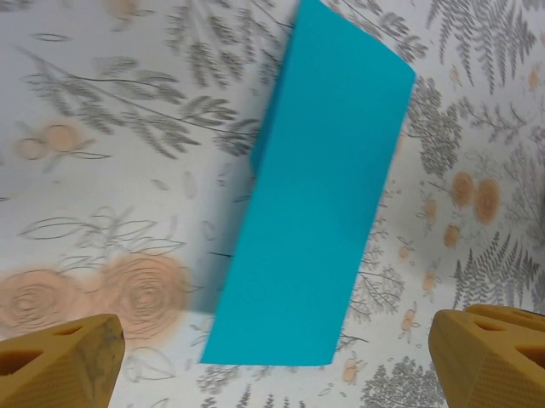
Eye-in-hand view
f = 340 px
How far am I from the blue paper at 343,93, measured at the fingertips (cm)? 14.6 centimetres.
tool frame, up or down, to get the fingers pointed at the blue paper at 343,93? Up.
